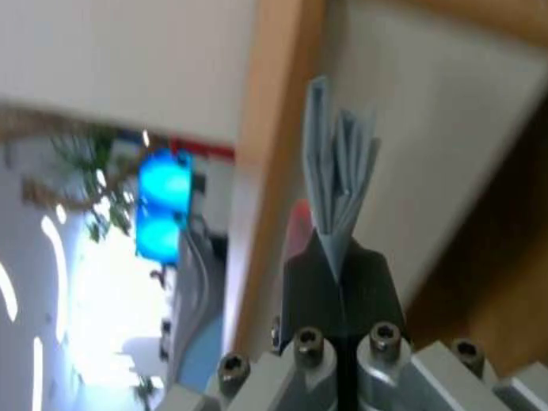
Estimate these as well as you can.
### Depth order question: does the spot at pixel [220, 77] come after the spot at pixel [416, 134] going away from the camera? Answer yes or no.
Yes

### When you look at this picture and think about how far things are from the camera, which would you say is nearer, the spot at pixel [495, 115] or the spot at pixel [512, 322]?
spot at pixel [495, 115]

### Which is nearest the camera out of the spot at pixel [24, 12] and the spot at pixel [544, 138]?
spot at pixel [544, 138]

